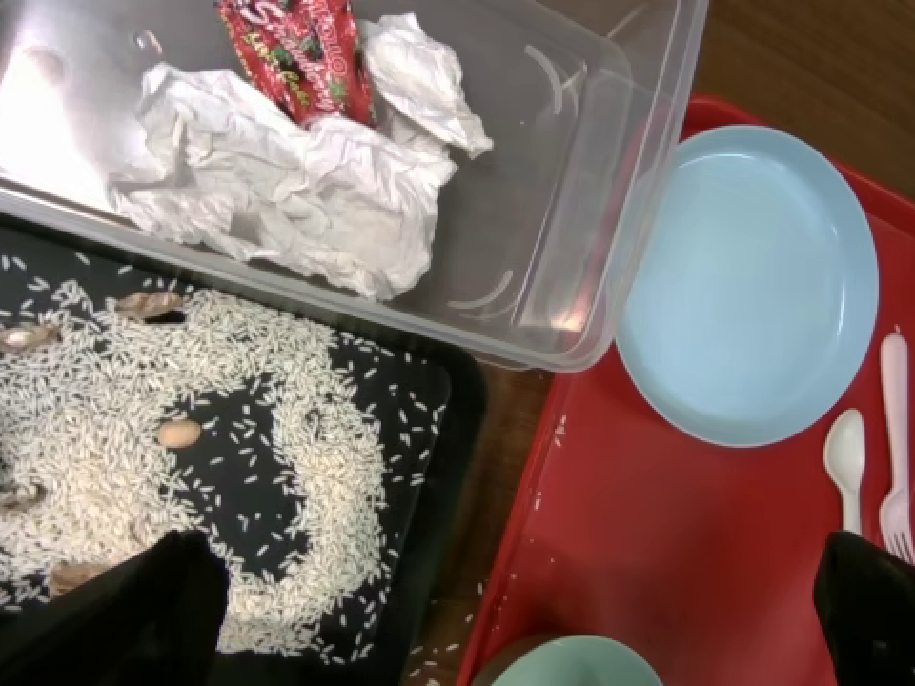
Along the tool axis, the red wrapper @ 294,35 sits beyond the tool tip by 23.1 cm.
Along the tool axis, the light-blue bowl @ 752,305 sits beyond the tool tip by 27.9 cm.
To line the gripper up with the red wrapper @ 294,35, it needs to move 10.0 cm to the left.
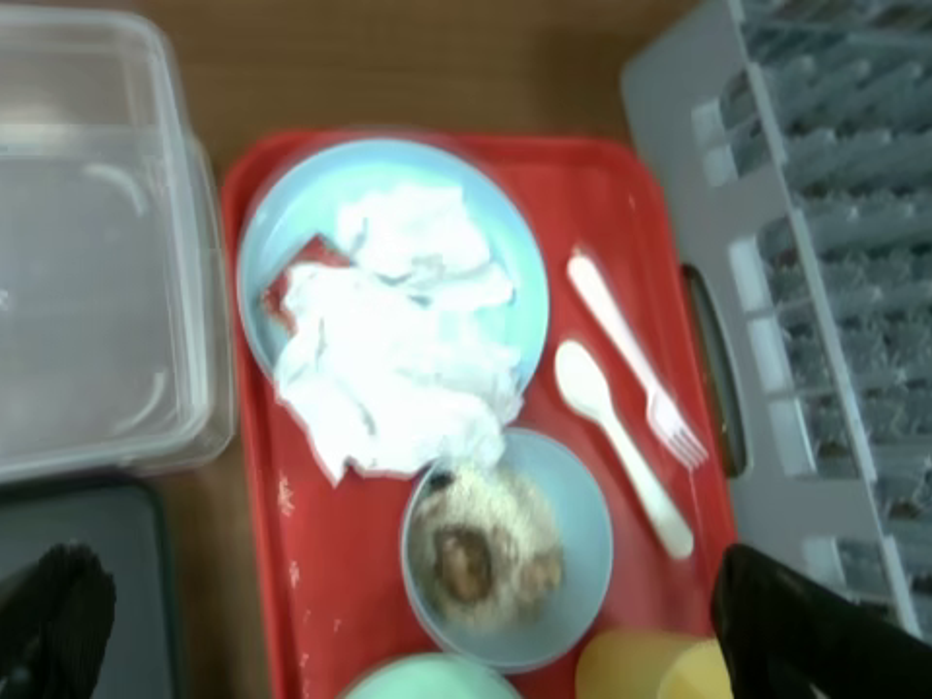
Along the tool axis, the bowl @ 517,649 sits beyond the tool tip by 15.7 cm.
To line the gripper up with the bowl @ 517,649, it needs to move 5.5 cm to the right.
